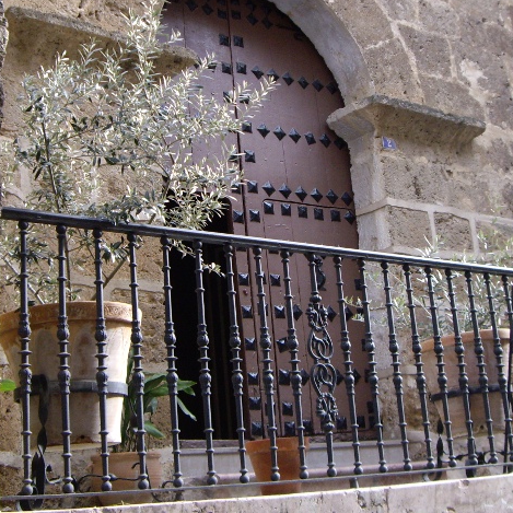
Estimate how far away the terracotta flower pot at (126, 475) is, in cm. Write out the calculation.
Endpoints: (90, 483), (161, 483)
True span ≈ 25.7 cm
Span in the image = 161 - 90 = 71 px
Focal length ≈ 1030 px
Distance = focal length × true span / span in the image = 1030 × 25.7 / 71 = 372.8 cm
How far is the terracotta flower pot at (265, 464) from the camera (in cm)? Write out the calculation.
Endpoints: (278, 438), (277, 494)
True span ≈ 21.3 cm
Span in the image = √((278 - 277)² + (494 - 438)²) = 56 px
Distance = focal length × true span / span in the image = 1030 × 21.3 / 56 = 391.8 cm
